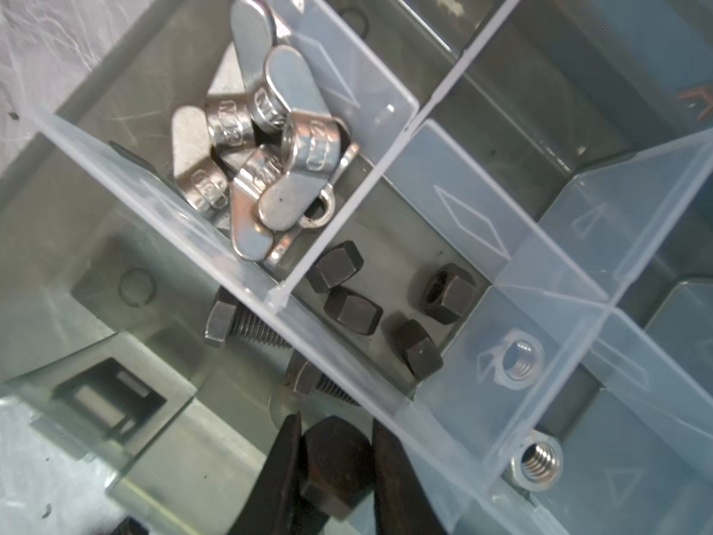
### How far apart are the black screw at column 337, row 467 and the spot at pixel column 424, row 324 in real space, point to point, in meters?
0.073 meters

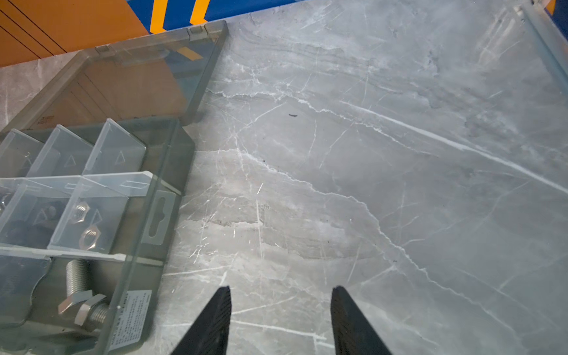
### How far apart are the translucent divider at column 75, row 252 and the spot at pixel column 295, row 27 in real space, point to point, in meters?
0.346 meters

